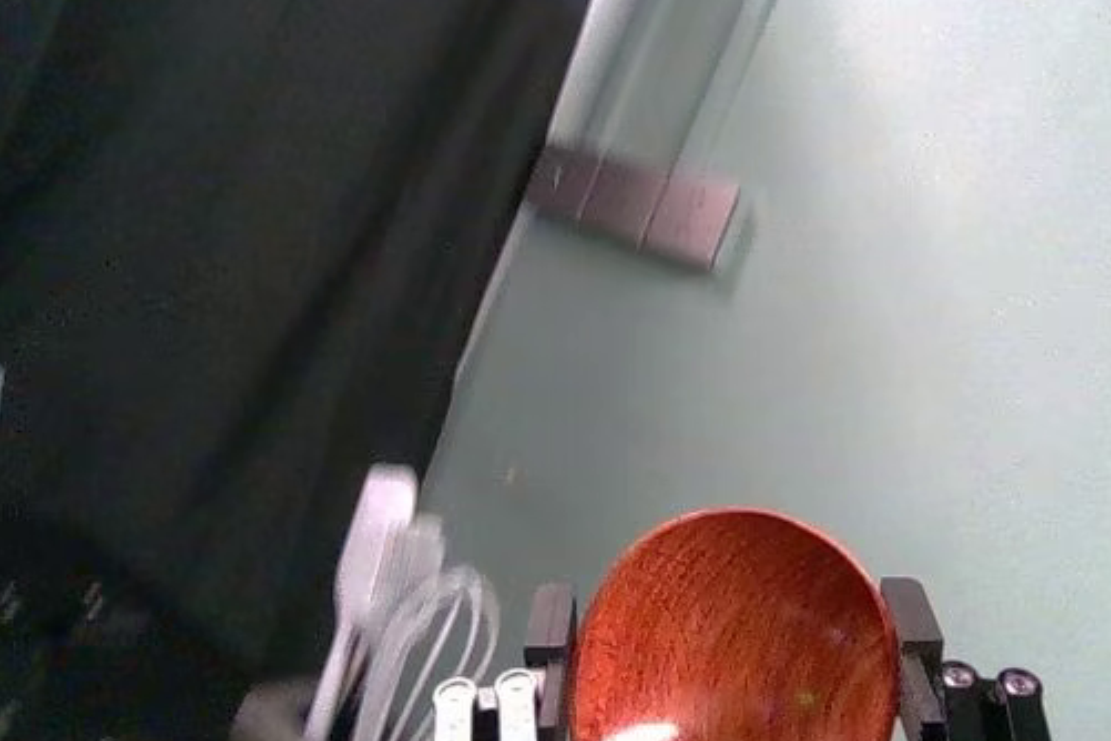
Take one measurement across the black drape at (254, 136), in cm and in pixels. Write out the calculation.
True size ≈ 47.8 cm
Edge pixels: (36, 59), (507, 226)
Size in the image = √((507 - 36)² + (226 - 59)²) = 500 px
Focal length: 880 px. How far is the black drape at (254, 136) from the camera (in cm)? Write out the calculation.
Depth = focal length · true size / size in the image = 880 · 47.8 / 500 = 84.1 cm
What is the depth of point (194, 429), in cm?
88.6
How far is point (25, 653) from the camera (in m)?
0.40
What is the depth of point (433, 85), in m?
0.95
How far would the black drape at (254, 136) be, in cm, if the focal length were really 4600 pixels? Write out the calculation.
Depth = focal length · true size / size in the image = 4600 · 47.8 / 500 = 439.8 cm
